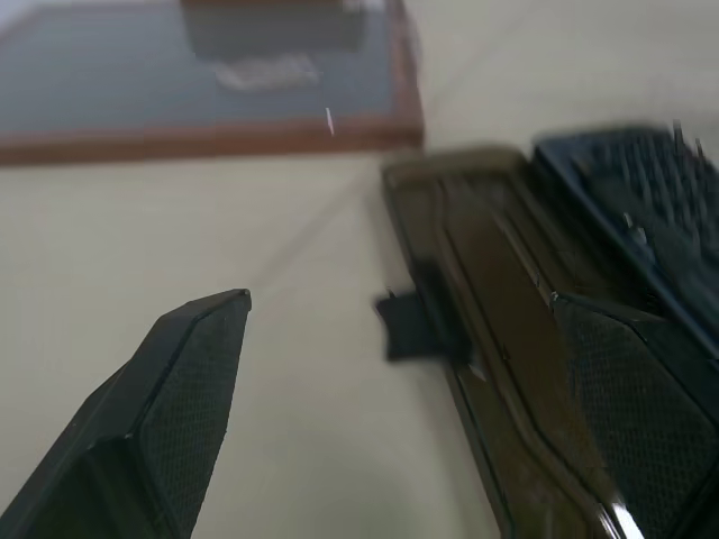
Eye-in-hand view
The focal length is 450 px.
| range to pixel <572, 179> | 23 centimetres. |
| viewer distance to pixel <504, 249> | 21 centimetres. |
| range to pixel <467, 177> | 25 centimetres. |
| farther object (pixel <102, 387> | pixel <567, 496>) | Pixel <567, 496>. |
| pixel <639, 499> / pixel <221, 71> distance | 39 centimetres. |
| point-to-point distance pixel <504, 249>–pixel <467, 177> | 6 centimetres. |
